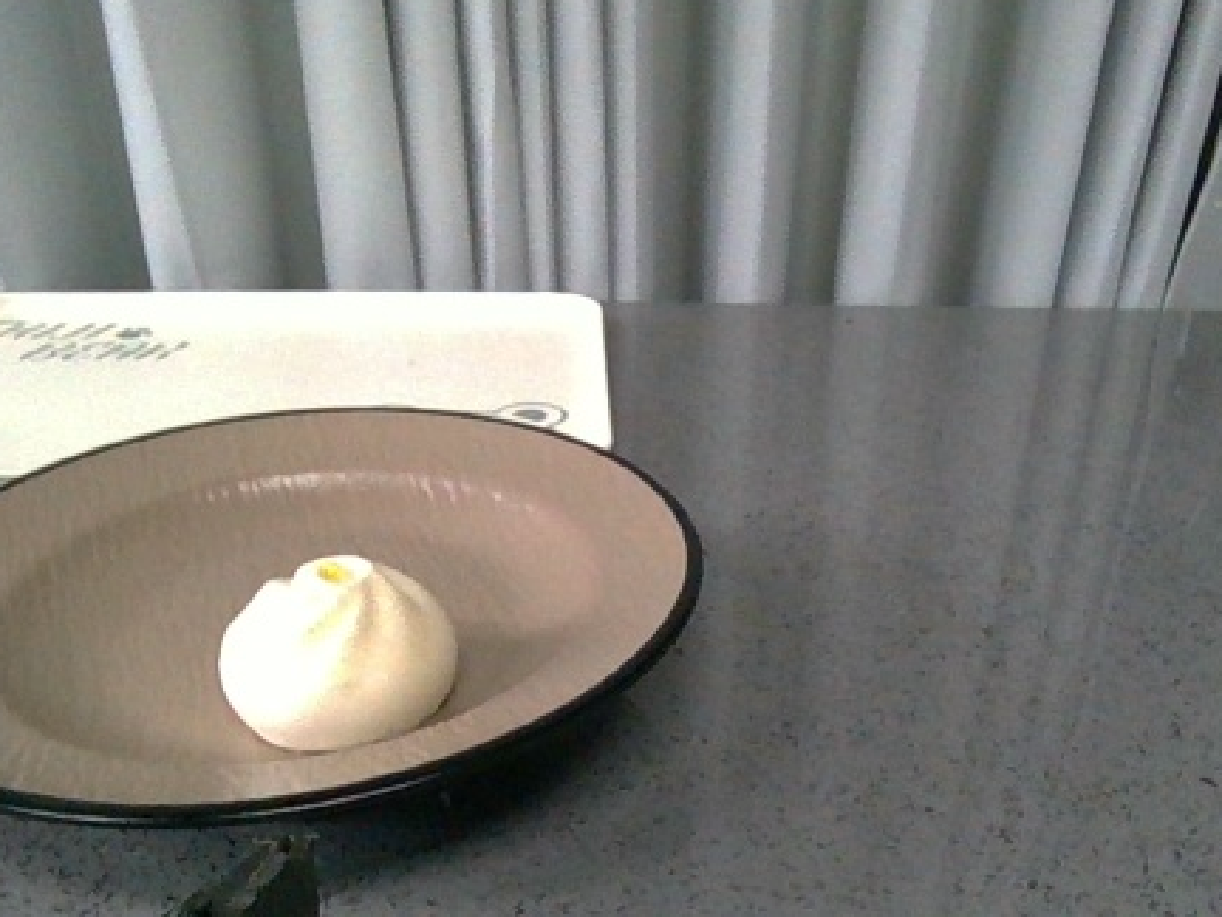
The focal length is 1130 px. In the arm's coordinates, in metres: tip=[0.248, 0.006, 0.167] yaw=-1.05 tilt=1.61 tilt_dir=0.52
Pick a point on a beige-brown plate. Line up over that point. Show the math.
Beige-brown plate: at (63, 618)
Where the gripper would land: below the image
Gap right in the image ≈ -0.176 m
Gap up in the image ≈ 0.198 m
Image right, in the arm's axes = (cos(yaw), sin(yaw)) = (cos(-1.05), sin(-1.05)) = (0.498, -0.867)
Image up, in the arm's axes = (-sin(yaw), cos(yaw)) = (0.867, 0.498)
Move = gap right * image right + gap up * image up = -0.176 * (0.498, -0.867) + 0.198 * (0.867, 0.498) = (0.084, 0.251) m
Goal = tip + move = (0.248, 0.006) + (0.084, 0.251) = (0.332, 0.257) m
Length of the move = sqrt(0.084^2 + 0.251^2) = 0.265 m
Lined up to begin with (within 0.02 m)? 0.265 >= 0.02, so no
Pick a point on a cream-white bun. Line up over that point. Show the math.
Cream-white bun: at (338, 655)
Where the gripper would land: below the image
Gap right in the image ≈ -0.083 m
Gap up in the image ≈ 0.145 m
Image right, in the arm's axes = (cos(yaw), sin(yaw)) = (cos(-1.05), sin(-1.05)) = (0.498, -0.867)
Image up, in the arm's axes = (-sin(yaw), cos(yaw)) = (0.867, 0.498)
Move = gap right * image right + gap up * image up = -0.083 * (0.498, -0.867) + 0.145 * (0.867, 0.498) = (0.084, 0.144) m
Goal = tip + move = (0.248, 0.006) + (0.084, 0.144) = (0.332, 0.150) m
Length of the move = sqrt(0.084^2 + 0.144^2) = 0.167 m
Lined up to begin with (within 0.02 m)? 0.167 >= 0.02, so no
